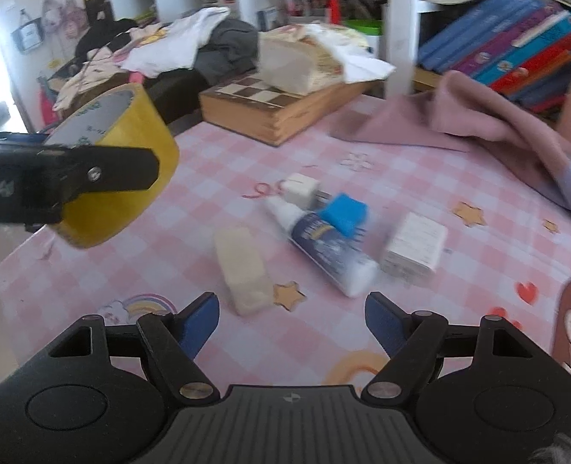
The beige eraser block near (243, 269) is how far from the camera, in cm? Somewhere near 21.6 cm.
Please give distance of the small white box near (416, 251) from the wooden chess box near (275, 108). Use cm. I get 23.4 cm.
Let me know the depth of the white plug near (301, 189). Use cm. That's 29.1 cm.
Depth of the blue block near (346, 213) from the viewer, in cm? Approximately 27.2 cm.
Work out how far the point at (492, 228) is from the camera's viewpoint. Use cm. Around 27.4 cm.
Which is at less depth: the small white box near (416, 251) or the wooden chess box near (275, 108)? Going with the small white box.
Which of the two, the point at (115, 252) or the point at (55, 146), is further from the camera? The point at (115, 252) lies farther out.
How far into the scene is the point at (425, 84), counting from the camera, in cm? Estimated at 42.5 cm.
